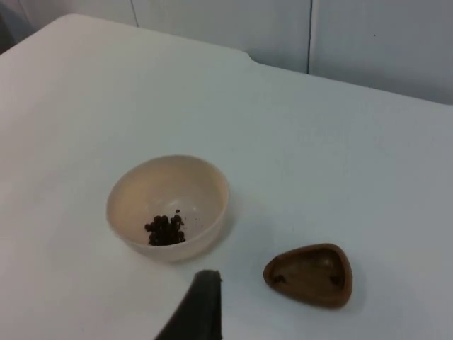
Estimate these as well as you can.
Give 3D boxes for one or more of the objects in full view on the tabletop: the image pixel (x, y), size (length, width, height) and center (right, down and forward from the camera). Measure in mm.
- brown wooden bowl: [320, 275]; [92, 67, 27]; [90, 118, 477] mm
- white bowl: [194, 186]; [140, 140, 70]; [-67, 57, 527] mm

